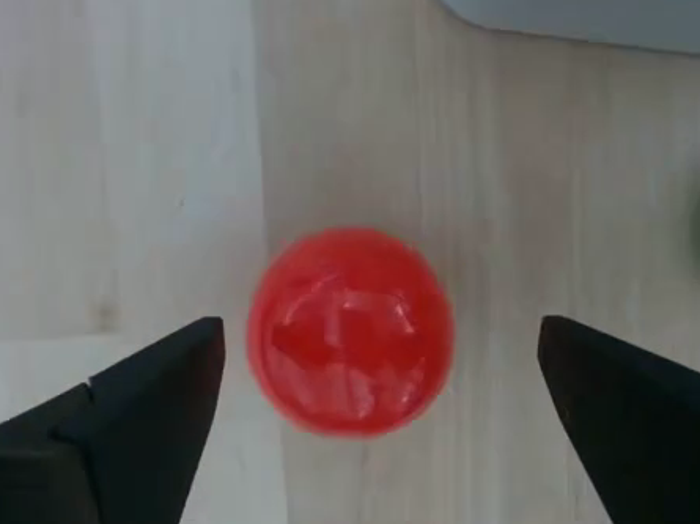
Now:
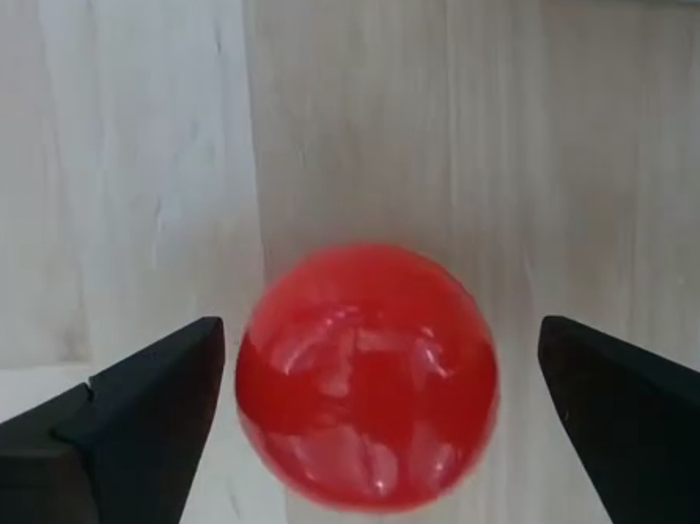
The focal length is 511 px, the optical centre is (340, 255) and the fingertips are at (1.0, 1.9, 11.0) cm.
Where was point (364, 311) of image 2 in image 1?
[347, 278]
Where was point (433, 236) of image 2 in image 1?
[408, 230]
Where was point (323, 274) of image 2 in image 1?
[315, 249]
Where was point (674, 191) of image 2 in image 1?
[600, 196]
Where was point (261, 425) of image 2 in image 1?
[266, 368]
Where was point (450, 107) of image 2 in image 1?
[421, 126]
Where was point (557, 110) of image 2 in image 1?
[505, 129]
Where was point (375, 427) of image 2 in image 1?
[354, 367]
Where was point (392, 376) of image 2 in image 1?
[368, 328]
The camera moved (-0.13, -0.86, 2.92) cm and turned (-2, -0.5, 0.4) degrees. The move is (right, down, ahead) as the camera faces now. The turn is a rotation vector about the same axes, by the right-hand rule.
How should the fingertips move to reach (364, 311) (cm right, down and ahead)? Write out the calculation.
Match in image 1: (347, 278)
Lens distortion: small
Corrected for the turn = (347, 278) rotated by (2, 0.5, -0.4) degrees = (352, 260)
Disparity in y = 260 - 311 = -51 px
Pixels from centre = 260 - 255 = 5 px
Depth = (focal length * move down - pixels from centre * move ahead) / disparity = (511 * (-0.86) - 5 * 2.92) / (-51) = (-439.46 - 14.6) / (-51) = -454.06 / (-51) = 8.9 cm
Right of the camera = (x - centre x) * depth / focal length = (364 - 340) * 8.9 / 511 = 0.4 cm
Down from the camera = (y - centre y) * depth / focal length = (311 - 255) * 8.9 / 511 = 1.0 cm
From the fingertips = (right, down, depth) - fingertips = (0.4, 1.0, 8.9) - (1.0, 1.9, 11.0) = (-0.6, -0.9, -2.1) cm
Between the fingers? maybe
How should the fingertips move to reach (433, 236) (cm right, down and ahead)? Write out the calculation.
Match in image 1: (408, 230)
Lens distortion: small
Corrected for the turn = (408, 230) rotated by (2, 0.5, -0.4) degrees = (412, 212)
Disparity in y = 212 - 236 = -24 px
Pixels from centre = 212 - 255 = -43 px
Depth = (focal length * move down - pixels from centre * move ahead) / disparity = (511 * (-0.86) - (-43) * 2.92) / (-24) = (-439.46 - (-125.56)) / (-24) = -313.9 / (-24) = 13.1 cm
Right of the camera = (x - centre x) * depth / focal length = (433 - 340) * 13.1 / 511 = 2.4 cm
Down from the camera = (y - centre y) * depth / focal length = (236 - 255) * 13.1 / 511 = -0.5 cm
From the fingertips = (right, down, depth) - fingertips = (2.4, -0.5, 13.1) - (1.0, 1.9, 11.0) = (1.4, -2.4, 2.1) cm
Between the fingers? no
